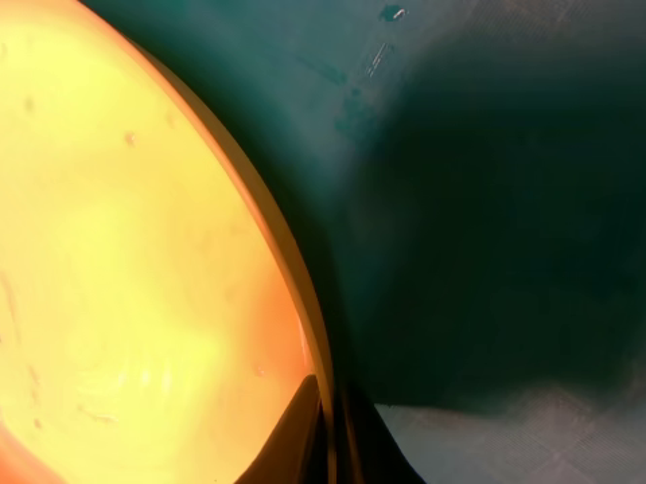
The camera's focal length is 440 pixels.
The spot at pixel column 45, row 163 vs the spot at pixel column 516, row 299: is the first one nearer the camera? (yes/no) no
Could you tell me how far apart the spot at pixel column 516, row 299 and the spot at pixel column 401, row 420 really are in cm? 3.9 centimetres
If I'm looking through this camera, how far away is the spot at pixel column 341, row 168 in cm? 8.8 centimetres
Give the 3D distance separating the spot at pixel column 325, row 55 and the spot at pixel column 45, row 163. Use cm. 8.0 centimetres
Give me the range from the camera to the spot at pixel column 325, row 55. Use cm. 8.3 centimetres
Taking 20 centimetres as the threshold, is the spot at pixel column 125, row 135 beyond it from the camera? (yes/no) no
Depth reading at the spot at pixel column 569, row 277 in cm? 7.8 centimetres
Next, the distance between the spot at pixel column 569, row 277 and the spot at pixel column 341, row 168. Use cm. 4.7 centimetres
